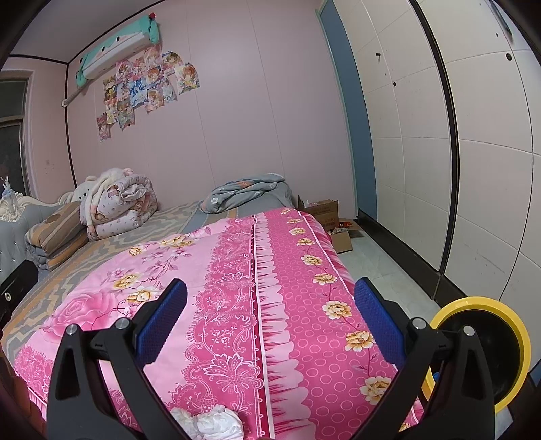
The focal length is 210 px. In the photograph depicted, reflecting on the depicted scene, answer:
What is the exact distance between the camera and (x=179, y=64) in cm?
133.3

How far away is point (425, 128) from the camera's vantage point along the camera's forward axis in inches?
27.13

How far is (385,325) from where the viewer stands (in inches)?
2.90

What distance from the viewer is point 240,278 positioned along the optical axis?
459mm

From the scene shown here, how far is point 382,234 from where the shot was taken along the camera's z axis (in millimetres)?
1407

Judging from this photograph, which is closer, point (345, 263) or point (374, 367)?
point (374, 367)

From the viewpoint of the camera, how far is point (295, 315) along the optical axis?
0.33m

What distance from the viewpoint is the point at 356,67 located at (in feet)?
3.51

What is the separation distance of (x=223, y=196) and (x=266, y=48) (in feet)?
4.41

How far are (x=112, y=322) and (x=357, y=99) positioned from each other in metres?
1.76

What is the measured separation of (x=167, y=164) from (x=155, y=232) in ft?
2.56

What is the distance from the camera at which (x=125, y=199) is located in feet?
4.06

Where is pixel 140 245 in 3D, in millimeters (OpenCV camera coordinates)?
(-591, 115, 795)

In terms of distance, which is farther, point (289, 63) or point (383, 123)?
point (289, 63)

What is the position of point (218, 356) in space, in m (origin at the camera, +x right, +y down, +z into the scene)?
(-0.084, 0.214, 0.267)

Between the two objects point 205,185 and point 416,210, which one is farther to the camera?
point 205,185

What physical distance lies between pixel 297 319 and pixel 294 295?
60 mm

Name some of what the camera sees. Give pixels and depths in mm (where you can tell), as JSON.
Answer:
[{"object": "yellow-rimmed trash bin", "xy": [487, 352]}, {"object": "bedspread", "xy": [287, 270], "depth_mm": 459}]
